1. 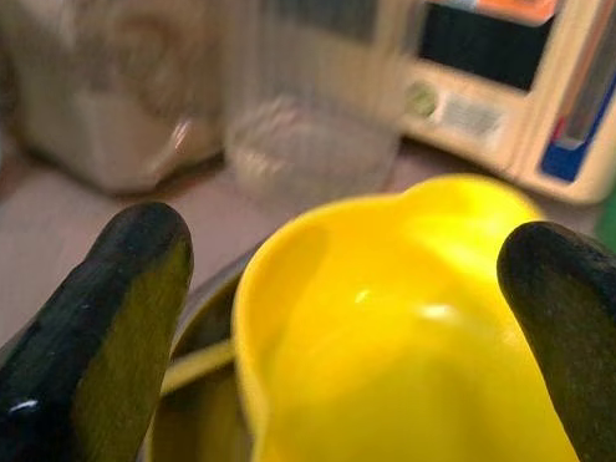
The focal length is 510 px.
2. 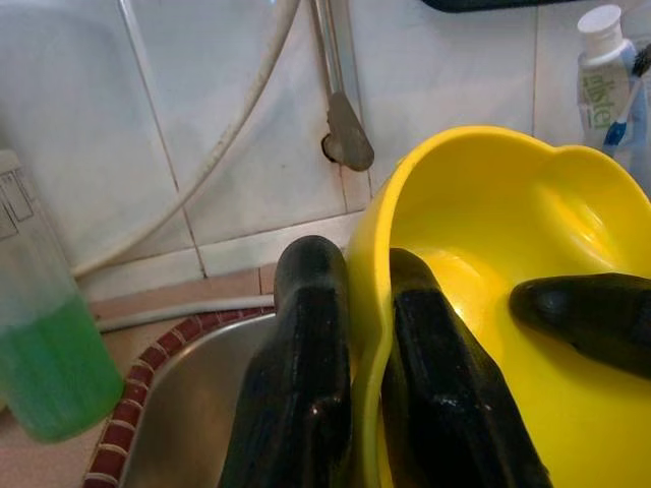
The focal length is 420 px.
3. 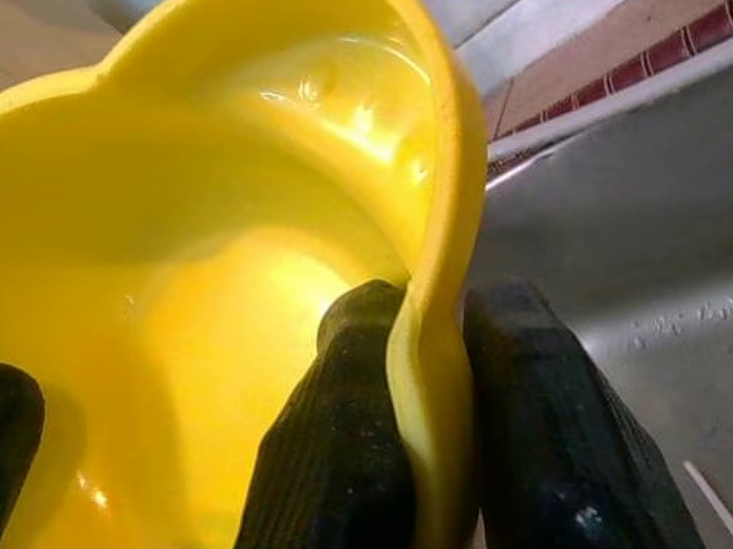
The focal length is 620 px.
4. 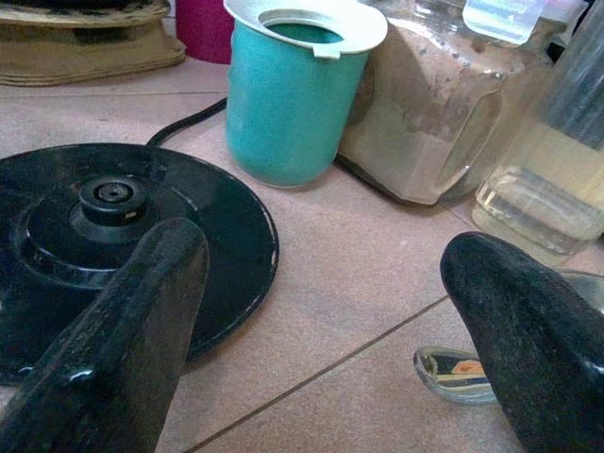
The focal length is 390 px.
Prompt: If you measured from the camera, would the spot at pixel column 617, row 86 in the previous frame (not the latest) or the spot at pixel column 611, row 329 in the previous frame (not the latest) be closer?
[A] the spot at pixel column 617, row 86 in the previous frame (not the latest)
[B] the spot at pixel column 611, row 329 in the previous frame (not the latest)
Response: [A] the spot at pixel column 617, row 86 in the previous frame (not the latest)

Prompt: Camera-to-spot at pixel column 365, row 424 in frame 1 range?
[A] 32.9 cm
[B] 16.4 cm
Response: [B] 16.4 cm

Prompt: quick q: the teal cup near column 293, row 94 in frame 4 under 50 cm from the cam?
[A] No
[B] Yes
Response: [B] Yes

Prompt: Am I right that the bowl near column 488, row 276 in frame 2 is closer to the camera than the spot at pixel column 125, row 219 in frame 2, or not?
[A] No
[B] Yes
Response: [B] Yes

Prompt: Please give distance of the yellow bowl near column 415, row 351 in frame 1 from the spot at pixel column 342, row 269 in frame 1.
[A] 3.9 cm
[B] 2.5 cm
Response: [A] 3.9 cm

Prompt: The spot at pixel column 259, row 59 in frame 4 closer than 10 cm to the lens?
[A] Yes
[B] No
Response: [B] No

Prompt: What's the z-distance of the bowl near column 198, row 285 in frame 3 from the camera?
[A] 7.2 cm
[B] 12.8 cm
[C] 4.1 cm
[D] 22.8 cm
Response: [B] 12.8 cm

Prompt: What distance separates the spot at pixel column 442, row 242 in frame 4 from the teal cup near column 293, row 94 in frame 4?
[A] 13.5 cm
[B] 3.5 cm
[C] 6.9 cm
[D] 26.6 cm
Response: [A] 13.5 cm

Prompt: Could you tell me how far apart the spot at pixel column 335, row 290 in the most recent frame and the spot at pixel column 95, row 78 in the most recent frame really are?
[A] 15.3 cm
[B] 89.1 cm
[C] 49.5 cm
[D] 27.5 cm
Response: [D] 27.5 cm

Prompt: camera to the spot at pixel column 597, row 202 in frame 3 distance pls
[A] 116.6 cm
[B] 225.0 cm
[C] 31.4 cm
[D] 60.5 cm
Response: [C] 31.4 cm

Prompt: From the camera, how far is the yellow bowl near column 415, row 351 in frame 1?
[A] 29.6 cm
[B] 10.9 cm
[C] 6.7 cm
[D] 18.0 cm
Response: [D] 18.0 cm

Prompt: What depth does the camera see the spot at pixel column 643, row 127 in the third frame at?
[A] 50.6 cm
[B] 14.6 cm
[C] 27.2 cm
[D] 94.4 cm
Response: [C] 27.2 cm

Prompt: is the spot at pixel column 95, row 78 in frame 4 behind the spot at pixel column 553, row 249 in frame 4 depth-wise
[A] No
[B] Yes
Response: [B] Yes

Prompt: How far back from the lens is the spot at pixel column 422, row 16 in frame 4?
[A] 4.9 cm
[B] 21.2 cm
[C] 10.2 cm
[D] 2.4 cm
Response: [B] 21.2 cm

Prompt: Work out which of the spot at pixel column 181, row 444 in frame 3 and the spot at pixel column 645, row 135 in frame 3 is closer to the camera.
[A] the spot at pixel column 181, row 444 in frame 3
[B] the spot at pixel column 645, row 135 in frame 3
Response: [A] the spot at pixel column 181, row 444 in frame 3

